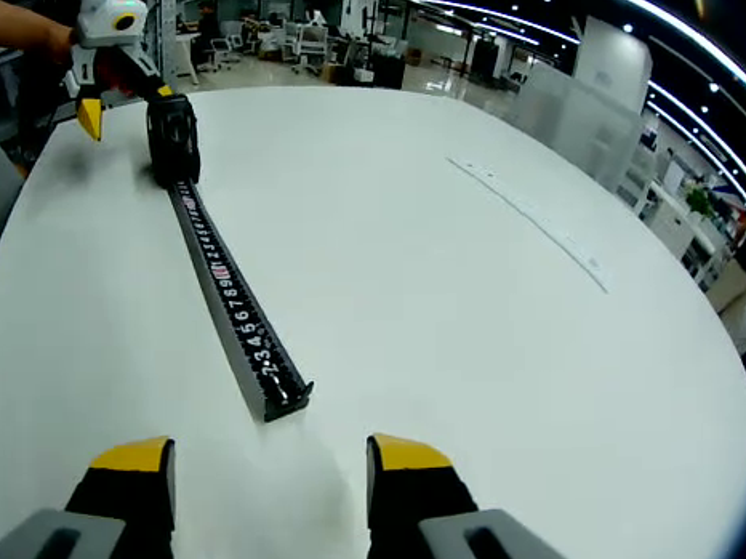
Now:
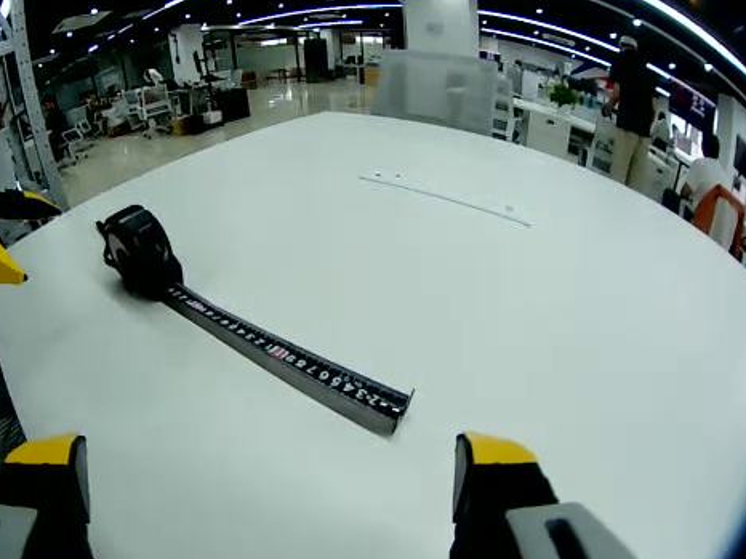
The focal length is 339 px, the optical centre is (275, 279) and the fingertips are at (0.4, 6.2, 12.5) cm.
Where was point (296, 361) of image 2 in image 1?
[229, 288]
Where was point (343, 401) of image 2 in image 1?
[238, 354]
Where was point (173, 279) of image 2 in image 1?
[188, 174]
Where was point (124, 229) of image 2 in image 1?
[159, 113]
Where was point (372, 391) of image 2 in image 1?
[274, 359]
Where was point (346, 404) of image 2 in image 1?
[239, 359]
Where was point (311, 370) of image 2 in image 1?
[233, 304]
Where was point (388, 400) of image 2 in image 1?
[283, 380]
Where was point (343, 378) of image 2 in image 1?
[257, 329]
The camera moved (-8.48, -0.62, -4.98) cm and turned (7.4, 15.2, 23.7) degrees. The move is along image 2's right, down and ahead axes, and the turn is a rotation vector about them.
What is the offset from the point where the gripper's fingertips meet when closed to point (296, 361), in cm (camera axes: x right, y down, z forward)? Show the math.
In image 1: (229, 288)
Lens distortion: small
Corrected for the turn = (229, 288) rotated by (-7.4, -15.2, -23.7) degrees = (151, 372)
Shift in x = 151 − 296 = -145 px
Pixels from centre = 151 − 275 = -124 px
Depth = (focal length × move right − pixels from centre × move ahead) / shift = (339 × (-8.48) − (-124) × (-4.98)) / (-145) = (-2874.72 − 617.52) / (-145) = -3492.24 / (-145) = 24.1 cm
Right of the camera = (x − centre x) × depth / focal length = (296 − 275) × 24.1 / 339 = 1.5 cm
Down from the camera = (y − centre y) × depth / focal length = (361 − 279) × 24.1 / 339 = 5.8 cm
From the fingertips = (right, down, depth) − fingertips = (1.5, 5.8, 24.1) − (0.4, 6.2, 12.5) = (1.1, -0.4, 11.6) cm
Between the fingers? no
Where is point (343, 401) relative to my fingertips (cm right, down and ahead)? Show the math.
In image 1: (238, 354)
Lens distortion: small
Corrected for the turn = (238, 354) rotated by (-7.4, -15.2, -23.7) degrees = (188, 435)
Shift in x = 188 − 343 = -155 px
Pixels from centre = 188 − 275 = -87 px
Depth = (focal length × move right − pixels from centre × move ahead) / shift = (339 × (-8.48) − (-87) × (-4.98)) / (-155) = (-2874.72 − 433.26) / (-155) = -3307.98 / (-155) = 21.3 cm
Right of the camera ≈ 4.5 cm
Down from the camera ≈ 8.1 cm
From the fingertips = (right, down, depth) − fingertips = (4.5, 8.1, 21.3) − (0.4, 6.2, 12.5) = (4.1, 1.9, 8.8) cm
Between the fingers? no
